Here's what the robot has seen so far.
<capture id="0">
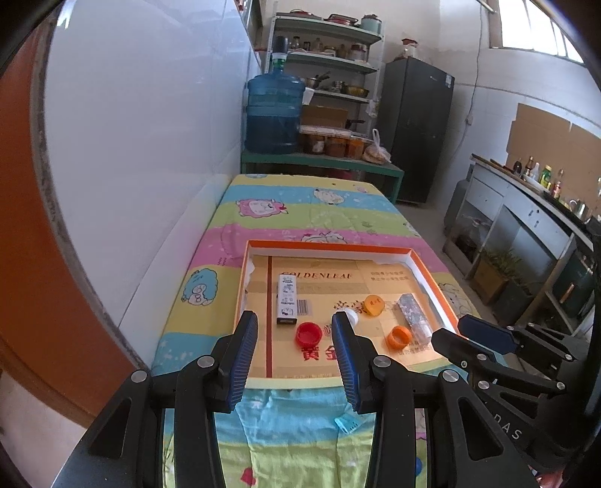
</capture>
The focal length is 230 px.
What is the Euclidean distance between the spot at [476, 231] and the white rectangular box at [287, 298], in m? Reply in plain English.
Somewhere around 1.608 metres.
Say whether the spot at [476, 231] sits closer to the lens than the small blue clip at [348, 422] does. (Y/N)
N
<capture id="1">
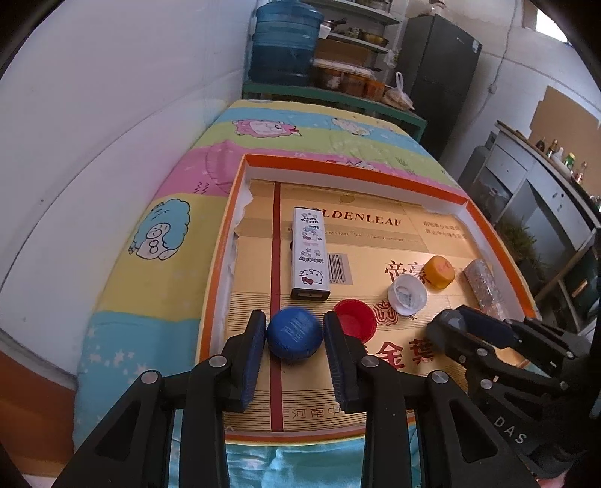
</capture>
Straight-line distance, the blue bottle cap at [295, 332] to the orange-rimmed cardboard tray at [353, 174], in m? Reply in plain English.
Best guess: 0.188 metres.
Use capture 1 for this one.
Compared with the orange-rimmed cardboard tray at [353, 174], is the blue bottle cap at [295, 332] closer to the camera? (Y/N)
Y
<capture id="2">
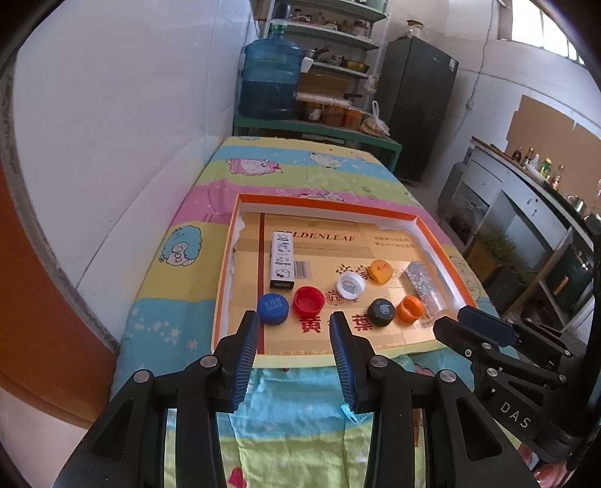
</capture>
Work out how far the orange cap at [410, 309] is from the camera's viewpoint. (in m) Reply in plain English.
The depth is 0.244 metres.
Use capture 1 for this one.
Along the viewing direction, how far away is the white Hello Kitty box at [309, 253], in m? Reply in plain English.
Estimated at 0.163 metres.
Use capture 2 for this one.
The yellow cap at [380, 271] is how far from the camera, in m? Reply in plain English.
Roughly 0.270 metres from the viewpoint.
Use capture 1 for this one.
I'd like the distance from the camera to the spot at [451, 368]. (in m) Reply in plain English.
0.133 metres or so.
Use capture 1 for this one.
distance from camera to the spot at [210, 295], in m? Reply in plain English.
0.113 metres, roughly.
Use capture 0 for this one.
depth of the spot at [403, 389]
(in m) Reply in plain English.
The spot at [403, 389] sits about 0.062 metres away.
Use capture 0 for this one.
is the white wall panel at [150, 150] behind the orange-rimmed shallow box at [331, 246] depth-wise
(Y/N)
N
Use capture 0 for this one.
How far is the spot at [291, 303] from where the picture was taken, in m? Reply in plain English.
0.295 metres or so.
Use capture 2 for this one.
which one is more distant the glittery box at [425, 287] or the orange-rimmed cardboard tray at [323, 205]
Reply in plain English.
The orange-rimmed cardboard tray, it's more distant.
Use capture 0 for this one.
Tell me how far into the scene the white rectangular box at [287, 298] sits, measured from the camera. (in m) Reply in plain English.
0.301 metres.
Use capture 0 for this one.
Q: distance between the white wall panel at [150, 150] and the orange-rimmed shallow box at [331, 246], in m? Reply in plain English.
Around 0.307 metres.
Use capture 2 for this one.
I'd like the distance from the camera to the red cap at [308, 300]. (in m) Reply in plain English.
It's roughly 0.234 metres from the lens.
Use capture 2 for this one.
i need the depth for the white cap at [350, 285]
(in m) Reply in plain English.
Approximately 0.253 metres.
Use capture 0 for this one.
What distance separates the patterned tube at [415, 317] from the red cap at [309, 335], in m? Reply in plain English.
Around 0.153 metres, point to point.
